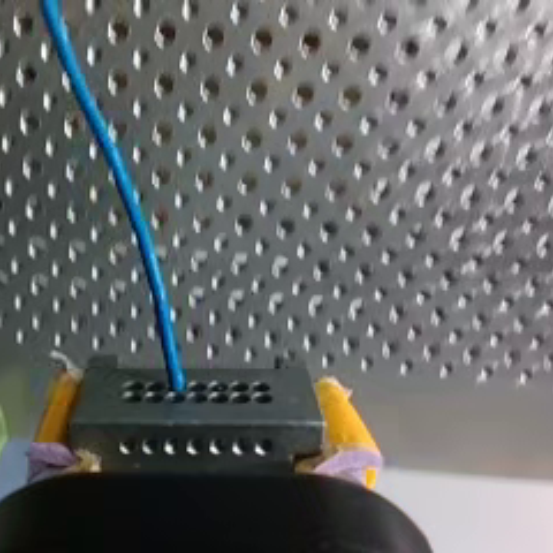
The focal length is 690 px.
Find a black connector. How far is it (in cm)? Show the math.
Location: (194, 413)
Edge pixels: (73, 411), (324, 424)
Size in the image = sqrt((324 - 73)^2 + (424 - 411)^2) = 251 px
Real size: about 4.0 cm
Distance = focal length * real size / size in the image = 690 * 4.0 / 251 = 11.0 cm
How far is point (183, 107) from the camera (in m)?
0.31
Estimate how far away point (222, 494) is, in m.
0.08
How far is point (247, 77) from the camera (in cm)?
29.5
